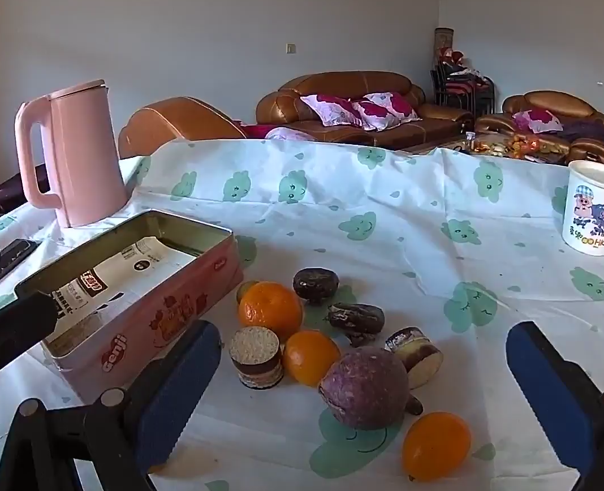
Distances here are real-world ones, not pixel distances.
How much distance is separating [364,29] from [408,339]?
12.611 feet

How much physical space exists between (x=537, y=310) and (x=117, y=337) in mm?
337

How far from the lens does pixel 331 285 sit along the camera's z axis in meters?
0.290

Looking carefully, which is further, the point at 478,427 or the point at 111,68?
the point at 111,68

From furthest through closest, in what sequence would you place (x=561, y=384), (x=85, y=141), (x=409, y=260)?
(x=85, y=141)
(x=409, y=260)
(x=561, y=384)

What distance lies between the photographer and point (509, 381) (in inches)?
7.53

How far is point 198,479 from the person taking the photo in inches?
6.34

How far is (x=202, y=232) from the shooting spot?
1.174 feet

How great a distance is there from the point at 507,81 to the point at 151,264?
459.5 centimetres

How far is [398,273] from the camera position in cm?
32.5

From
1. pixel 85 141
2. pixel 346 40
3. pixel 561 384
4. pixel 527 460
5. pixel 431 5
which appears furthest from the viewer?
pixel 431 5

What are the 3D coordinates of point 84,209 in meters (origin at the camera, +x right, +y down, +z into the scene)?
(-0.353, -0.051, 0.477)

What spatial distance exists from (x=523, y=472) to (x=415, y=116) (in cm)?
342.7

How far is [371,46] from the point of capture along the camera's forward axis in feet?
10.888

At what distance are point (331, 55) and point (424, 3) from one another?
6.154 feet

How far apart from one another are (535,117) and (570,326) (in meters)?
3.571

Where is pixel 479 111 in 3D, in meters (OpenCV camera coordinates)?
(2.093, -1.614, 3.555)

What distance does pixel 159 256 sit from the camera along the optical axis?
381 mm

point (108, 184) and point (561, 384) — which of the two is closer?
point (561, 384)

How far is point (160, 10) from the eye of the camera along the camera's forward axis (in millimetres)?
1966

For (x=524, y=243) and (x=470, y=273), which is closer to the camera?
(x=470, y=273)

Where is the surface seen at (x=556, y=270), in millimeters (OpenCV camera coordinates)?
(266, 31, 295)

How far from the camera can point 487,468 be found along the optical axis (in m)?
0.142
